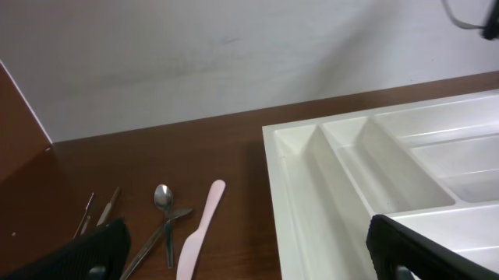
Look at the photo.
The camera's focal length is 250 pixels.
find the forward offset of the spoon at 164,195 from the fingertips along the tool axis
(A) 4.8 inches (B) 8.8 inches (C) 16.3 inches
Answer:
B
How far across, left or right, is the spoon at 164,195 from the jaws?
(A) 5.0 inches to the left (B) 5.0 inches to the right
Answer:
A
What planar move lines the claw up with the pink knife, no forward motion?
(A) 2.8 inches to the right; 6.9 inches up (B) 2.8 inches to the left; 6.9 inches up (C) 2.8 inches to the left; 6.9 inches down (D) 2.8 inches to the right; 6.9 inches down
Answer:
C
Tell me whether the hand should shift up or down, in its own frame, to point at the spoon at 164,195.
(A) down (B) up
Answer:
A
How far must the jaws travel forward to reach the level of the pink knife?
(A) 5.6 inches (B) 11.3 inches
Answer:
A
